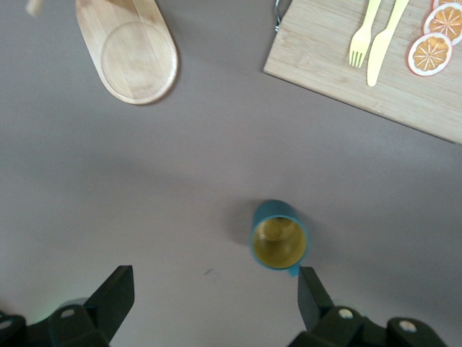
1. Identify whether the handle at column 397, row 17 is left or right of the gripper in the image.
right
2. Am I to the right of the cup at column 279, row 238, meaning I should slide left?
nope
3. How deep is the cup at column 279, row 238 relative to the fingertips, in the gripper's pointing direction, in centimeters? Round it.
29 cm
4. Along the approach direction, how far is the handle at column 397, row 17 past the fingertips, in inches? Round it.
10 in
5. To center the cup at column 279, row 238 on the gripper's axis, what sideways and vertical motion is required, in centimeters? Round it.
right 9 cm / down 7 cm
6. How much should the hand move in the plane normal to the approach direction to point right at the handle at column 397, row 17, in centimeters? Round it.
right 25 cm / up 27 cm
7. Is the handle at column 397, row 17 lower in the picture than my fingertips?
nope
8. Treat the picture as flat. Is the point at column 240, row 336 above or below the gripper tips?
below
